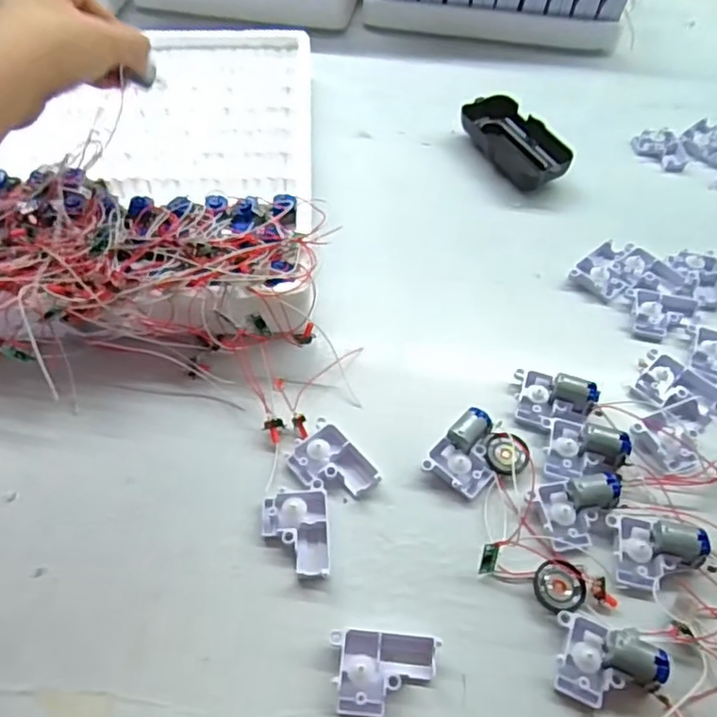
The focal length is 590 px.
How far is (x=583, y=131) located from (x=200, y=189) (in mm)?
359

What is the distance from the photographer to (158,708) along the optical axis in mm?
278

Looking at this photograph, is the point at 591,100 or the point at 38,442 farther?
the point at 591,100

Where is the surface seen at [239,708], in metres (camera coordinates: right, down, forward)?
(-0.056, 0.165, 0.280)

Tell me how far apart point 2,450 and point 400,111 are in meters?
0.441

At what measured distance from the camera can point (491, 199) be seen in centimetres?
50.1

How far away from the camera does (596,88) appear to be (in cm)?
61.3

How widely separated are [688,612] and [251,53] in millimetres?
575

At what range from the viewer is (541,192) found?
1.685ft

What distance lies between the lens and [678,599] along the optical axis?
31.0 cm

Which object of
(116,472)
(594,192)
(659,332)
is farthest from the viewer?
(594,192)

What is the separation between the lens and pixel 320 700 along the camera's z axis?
28.1cm

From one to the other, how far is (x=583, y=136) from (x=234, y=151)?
323 mm

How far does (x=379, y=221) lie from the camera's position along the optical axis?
479 millimetres

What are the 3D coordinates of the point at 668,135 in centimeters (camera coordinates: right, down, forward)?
(28.6, -20.6, 54.9)

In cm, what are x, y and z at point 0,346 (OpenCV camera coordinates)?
(-22.2, -0.7, 36.8)

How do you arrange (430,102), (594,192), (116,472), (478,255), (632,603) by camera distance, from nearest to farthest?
(632,603) < (116,472) < (478,255) < (594,192) < (430,102)

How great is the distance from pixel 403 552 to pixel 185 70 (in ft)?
1.572

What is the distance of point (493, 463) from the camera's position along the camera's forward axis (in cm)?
35.1

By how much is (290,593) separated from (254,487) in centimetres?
6.4

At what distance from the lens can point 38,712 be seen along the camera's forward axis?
0.275 meters

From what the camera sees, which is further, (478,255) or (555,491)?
(478,255)

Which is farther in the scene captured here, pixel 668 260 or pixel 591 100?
pixel 591 100
